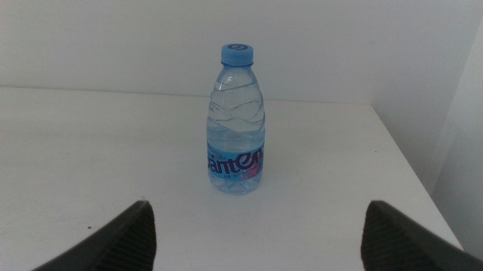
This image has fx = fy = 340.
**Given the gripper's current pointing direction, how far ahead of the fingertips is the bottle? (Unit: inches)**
9.0

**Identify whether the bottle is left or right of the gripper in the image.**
left

